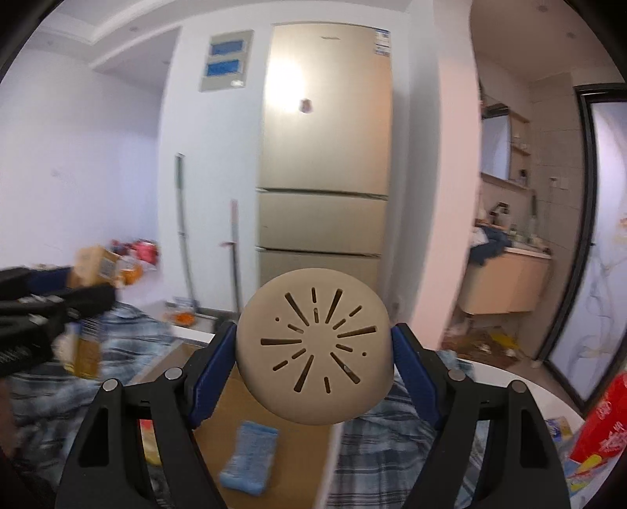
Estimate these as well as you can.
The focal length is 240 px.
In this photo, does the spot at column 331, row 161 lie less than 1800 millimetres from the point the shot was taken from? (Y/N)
Y
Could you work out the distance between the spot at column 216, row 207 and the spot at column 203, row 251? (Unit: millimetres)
I get 327 millimetres.
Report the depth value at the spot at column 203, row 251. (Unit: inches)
I'd estimate 61.2 inches.
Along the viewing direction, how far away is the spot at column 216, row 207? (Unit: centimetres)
145.6 centimetres, roughly.
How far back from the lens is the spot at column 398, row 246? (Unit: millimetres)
Close to 1460 millimetres.
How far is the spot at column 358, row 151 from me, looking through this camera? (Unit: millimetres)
857 millimetres or so.
